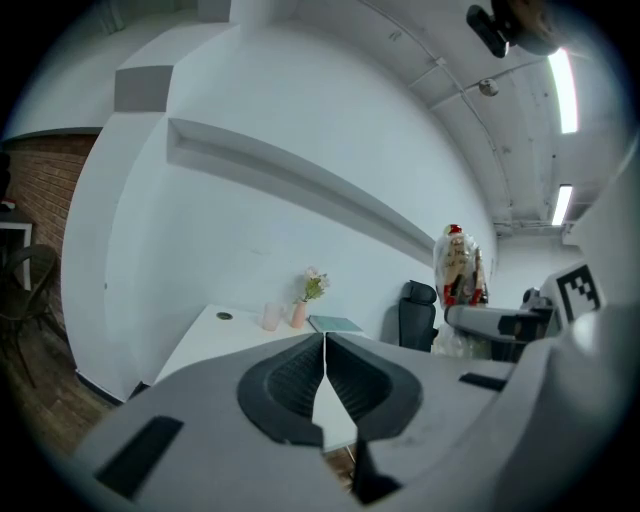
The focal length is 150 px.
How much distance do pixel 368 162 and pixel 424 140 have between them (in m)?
0.89

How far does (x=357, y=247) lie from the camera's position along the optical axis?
2.902 ft

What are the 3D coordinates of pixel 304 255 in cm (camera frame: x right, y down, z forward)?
(-8.5, -0.2, 75.7)

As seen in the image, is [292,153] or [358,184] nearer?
[292,153]

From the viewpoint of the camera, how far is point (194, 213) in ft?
1.77

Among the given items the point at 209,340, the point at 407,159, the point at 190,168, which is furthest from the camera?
the point at 407,159

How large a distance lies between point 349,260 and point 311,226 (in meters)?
0.30

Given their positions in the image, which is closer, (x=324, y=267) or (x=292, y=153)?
(x=292, y=153)

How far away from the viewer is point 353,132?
666 mm

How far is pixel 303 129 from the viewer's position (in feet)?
1.83

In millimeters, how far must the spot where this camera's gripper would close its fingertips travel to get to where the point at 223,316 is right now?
604

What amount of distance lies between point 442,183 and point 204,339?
1886mm

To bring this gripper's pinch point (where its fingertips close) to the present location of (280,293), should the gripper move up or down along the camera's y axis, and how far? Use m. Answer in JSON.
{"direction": "down", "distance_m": 0.132}

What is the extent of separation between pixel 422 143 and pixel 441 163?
354 mm

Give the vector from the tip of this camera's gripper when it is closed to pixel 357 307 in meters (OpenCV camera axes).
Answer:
(0.220, 0.273, 0.800)

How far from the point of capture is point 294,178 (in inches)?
27.95

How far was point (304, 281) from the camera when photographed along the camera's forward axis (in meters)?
0.76

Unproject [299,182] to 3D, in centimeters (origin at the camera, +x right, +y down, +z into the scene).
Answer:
(-11.2, -37.6, 72.2)

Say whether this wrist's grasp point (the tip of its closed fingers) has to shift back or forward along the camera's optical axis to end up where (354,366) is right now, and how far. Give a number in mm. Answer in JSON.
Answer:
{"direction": "back", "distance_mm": 39}

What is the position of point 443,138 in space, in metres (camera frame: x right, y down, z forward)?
(1.407, -1.358, 1.184)

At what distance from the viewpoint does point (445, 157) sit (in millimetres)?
1164

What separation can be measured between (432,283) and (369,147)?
52.56 inches

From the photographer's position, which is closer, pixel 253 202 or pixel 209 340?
pixel 209 340

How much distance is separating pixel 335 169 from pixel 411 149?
0.77m

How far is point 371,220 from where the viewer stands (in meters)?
0.92

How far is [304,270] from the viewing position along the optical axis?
29.97 inches

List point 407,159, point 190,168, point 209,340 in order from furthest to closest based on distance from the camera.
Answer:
point 407,159
point 190,168
point 209,340
